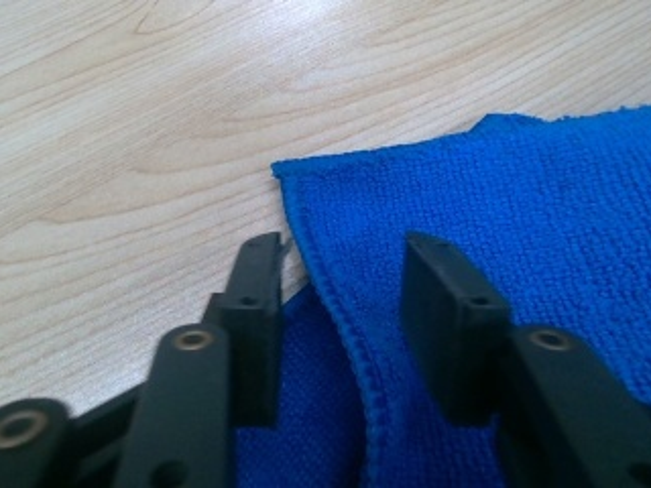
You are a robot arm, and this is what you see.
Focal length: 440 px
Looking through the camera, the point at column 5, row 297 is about 11 centimeters away.
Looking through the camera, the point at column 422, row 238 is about 10 centimeters away.
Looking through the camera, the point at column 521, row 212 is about 11 centimeters away.
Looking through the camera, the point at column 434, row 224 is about 11 centimeters away.
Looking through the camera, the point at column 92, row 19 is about 15 centimeters away.
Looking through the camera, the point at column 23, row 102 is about 14 centimeters away.
